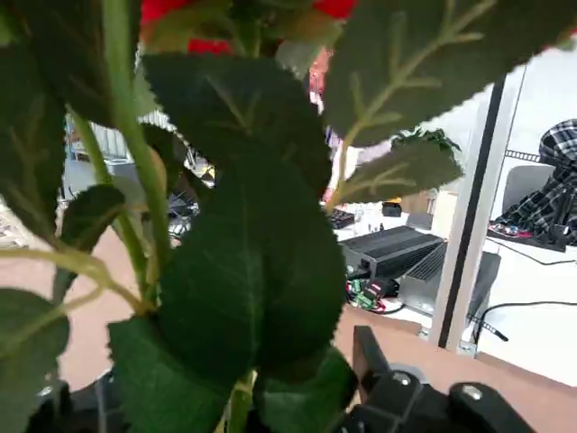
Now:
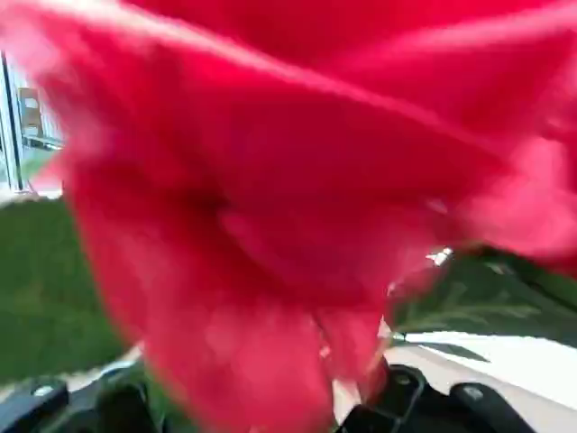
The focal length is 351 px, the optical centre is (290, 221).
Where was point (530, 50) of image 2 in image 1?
out of view
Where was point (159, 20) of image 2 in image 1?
out of view
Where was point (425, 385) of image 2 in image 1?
on the gripper
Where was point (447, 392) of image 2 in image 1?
on the gripper
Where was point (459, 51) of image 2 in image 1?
out of view
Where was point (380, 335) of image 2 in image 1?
moved
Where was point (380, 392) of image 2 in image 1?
on the gripper
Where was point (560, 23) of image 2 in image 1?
out of view
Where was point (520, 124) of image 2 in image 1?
out of view
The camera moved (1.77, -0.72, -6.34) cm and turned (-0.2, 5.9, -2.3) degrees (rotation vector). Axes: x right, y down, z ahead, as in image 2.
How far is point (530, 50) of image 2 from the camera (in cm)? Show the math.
Same point in image 1: out of view, so can't triangulate
Estimated depth ≈ 6.9 cm
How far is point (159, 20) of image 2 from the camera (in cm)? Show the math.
Same point in image 1: out of view, so can't triangulate
Estimated depth ≈ 7.6 cm
